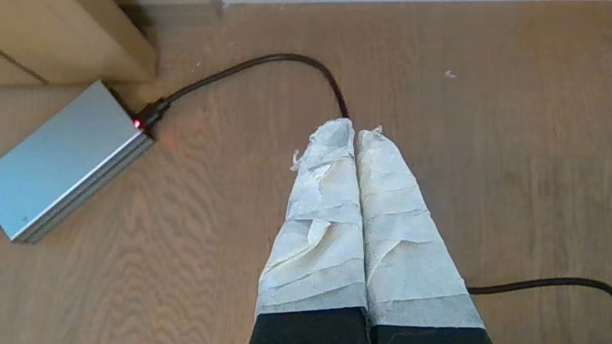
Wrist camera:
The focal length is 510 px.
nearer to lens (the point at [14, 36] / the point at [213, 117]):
the point at [14, 36]
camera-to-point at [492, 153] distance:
69 cm
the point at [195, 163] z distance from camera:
71 cm
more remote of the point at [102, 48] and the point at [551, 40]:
the point at [551, 40]
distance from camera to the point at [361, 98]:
72 cm
